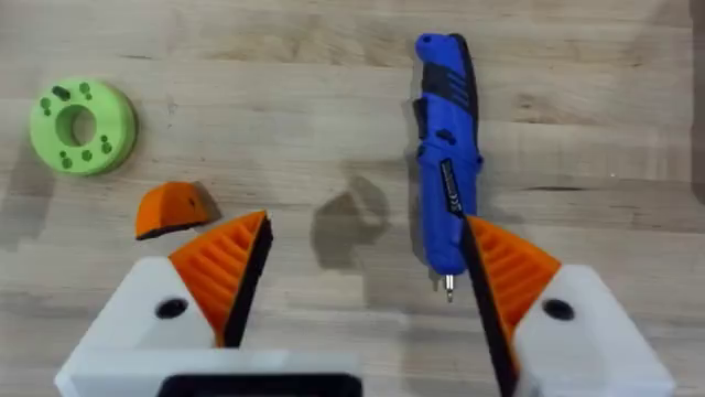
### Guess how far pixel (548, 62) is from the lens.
about 36.7 cm

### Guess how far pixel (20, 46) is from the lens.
about 38.5 cm

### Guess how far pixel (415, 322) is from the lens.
about 37.5 cm

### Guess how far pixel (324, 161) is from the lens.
about 37.6 cm

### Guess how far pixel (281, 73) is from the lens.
about 37.6 cm

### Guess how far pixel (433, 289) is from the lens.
about 37.4 cm

